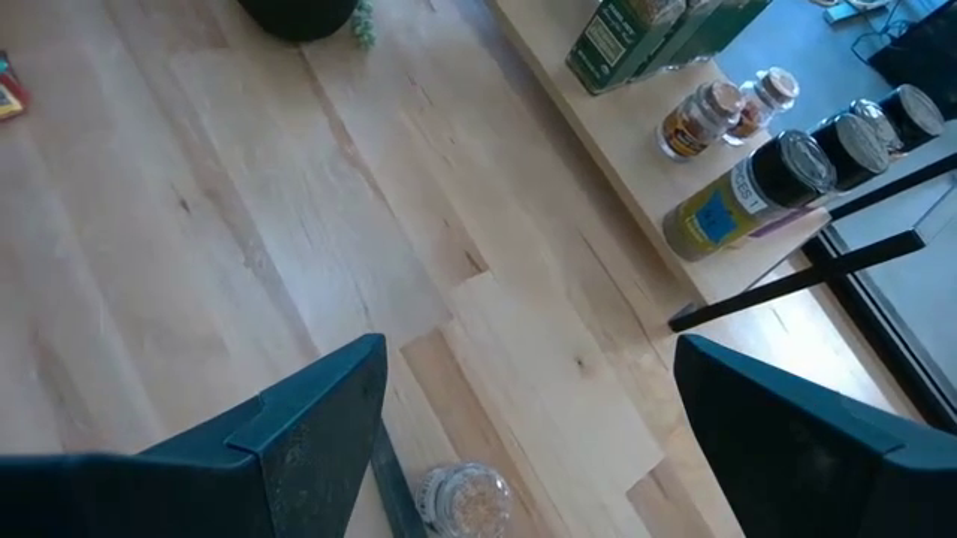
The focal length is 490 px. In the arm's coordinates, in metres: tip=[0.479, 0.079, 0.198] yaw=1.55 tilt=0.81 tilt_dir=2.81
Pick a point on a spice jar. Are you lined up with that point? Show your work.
Spice jar: at (706, 114)
Spot straight below the gripper: (397, 426)
Error right in the image ≈ 0.200 m
Error up in the image ≈ 0.222 m
Image right, in the arm's axes = (cos(yaw), sin(yaw)) = (cos(1.55), sin(1.55)) = (0.021, 1.000)
Image up, in the arm's axes = (-sin(yaw), cos(yaw)) = (-1.000, 0.021)
Move = error right × image right + error up × image up = 0.200 × (0.021, 1.000) + 0.222 × (-1.000, 0.021) = (-0.218, 0.205) m
Goal = tip + move = (0.479, 0.079) + (-0.218, 0.205) = (0.261, 0.284) m
Distance to move = √((-0.218)² + 0.205²) = 0.299 m
Lined up (within 0.02 m)? 0.299 ≥ 0.02, so no
